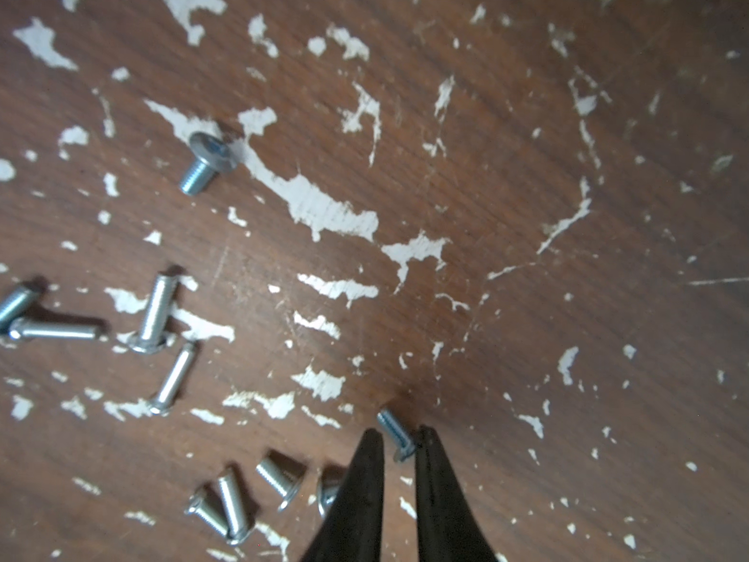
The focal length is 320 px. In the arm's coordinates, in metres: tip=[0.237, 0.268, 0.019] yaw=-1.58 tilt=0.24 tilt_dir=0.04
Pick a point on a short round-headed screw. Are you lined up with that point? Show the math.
Short round-headed screw: pixel (284, 485)
Spot straight below the gripper: (398, 429)
Error right in the image ~ -0.038 m
Error up in the image ~ -0.020 m
Image right, in the arm's axes = (cos(yaw), sin(yaw)) = (cos(-1.58), sin(-1.58)) = (-0.009, -1.000)
Image up, in the arm's axes = (-sin(yaw), cos(yaw)) = (1.000, -0.009)
Move = error right * image right + error up * image up = -0.038 * (-0.009, -1.000) + (-0.020) * (1.000, -0.009) = (-0.020, 0.038) m
Goal = tip + move = (0.237, 0.268) + (-0.020, 0.038) = (0.217, 0.306) m
Length of the move = sqrt((-0.020)**2 + 0.038**2) = 0.043 m
Lined up (within 0.02 m)? 0.043 >= 0.02, so no
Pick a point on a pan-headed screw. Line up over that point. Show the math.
Pan-headed screw: pixel (146, 341)
Spot straight below the gripper: (398, 429)
Error right in the image ~ -0.075 m
Error up in the image ~ 0.028 m
Image right, in the arm's axes = (cos(yaw), sin(yaw)) = (cos(-1.58), sin(-1.58)) = (-0.009, -1.000)
Image up, in the arm's axes = (-sin(yaw), cos(yaw)) = (1.000, -0.009)
Move = error right * image right + error up * image up = -0.075 * (-0.009, -1.000) + 0.028 * (1.000, -0.009) = (0.029, 0.075) m
Goal = tip + move = (0.237, 0.268) + (0.029, 0.075) = (0.266, 0.343) m
Length of the move = sqrt(0.029**2 + 0.075**2) = 0.080 m
Lined up before the move (within 0.02 m)? 0.080 >= 0.02, so no
